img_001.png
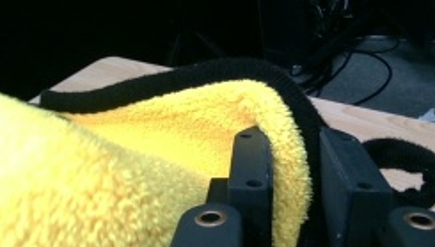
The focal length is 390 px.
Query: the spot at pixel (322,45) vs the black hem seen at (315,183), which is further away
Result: The spot at pixel (322,45)
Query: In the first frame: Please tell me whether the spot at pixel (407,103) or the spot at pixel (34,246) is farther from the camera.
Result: The spot at pixel (407,103)
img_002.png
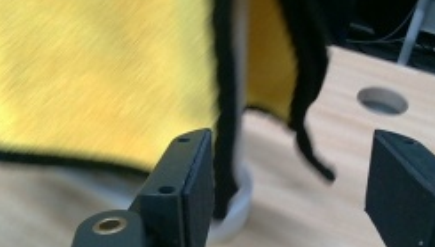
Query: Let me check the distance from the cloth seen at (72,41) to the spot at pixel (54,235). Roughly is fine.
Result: 13 cm
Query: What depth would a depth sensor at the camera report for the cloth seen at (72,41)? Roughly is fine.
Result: 18 cm
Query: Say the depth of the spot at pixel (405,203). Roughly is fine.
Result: 8 cm
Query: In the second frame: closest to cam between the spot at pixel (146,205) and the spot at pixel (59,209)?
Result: The spot at pixel (146,205)
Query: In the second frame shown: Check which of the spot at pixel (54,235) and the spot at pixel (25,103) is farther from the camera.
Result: The spot at pixel (54,235)
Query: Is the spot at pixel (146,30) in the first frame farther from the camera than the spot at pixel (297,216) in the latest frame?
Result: Yes
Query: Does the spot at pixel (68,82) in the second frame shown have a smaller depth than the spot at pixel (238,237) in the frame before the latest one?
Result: No
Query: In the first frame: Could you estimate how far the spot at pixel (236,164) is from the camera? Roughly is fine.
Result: 8 cm
